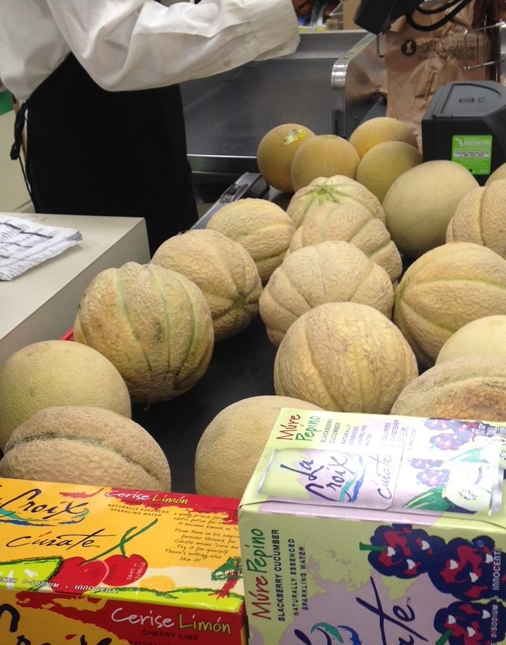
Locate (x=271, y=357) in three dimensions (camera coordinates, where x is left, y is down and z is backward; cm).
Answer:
(-3, 6, -141)

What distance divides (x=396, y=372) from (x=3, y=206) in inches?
168

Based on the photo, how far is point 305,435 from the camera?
687 millimetres

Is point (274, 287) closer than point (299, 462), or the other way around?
point (299, 462)

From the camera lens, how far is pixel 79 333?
123cm

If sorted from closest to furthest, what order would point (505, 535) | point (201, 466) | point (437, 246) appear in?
1. point (505, 535)
2. point (201, 466)
3. point (437, 246)

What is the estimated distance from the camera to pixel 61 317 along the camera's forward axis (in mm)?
1395

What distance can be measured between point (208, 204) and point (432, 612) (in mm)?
2149

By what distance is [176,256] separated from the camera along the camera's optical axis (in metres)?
1.36

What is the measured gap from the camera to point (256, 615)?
2.10 feet

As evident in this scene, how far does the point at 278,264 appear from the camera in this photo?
1.52 meters

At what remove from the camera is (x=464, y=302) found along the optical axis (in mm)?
1188

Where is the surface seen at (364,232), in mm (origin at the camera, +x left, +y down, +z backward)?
(-201, -160, -1451)

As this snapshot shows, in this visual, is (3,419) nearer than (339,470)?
No

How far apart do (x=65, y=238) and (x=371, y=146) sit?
75 cm

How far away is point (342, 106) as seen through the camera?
2479mm

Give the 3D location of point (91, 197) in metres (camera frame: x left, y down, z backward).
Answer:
(0.40, -0.31, -2.06)

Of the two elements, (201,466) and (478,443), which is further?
(201,466)

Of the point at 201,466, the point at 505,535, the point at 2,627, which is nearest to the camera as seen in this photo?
the point at 505,535

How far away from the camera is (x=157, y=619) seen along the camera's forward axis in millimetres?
660

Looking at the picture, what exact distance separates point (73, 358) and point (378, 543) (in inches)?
24.7

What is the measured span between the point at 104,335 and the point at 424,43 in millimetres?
1499

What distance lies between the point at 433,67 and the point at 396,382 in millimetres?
1488
